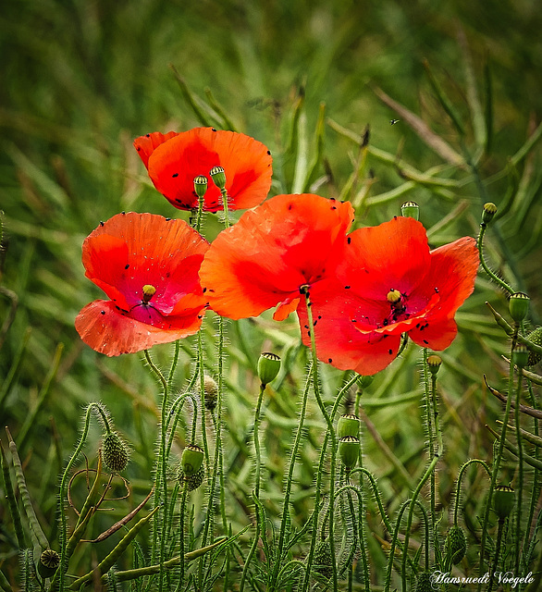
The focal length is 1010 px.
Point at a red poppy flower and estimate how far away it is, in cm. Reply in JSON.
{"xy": [390, 295], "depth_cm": 38.0}
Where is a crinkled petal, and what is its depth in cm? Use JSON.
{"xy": [274, 253], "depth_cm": 37.6}
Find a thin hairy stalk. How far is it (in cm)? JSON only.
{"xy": [496, 464], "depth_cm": 34.9}
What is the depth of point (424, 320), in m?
0.368
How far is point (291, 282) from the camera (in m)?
0.374
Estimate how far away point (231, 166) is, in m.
0.417
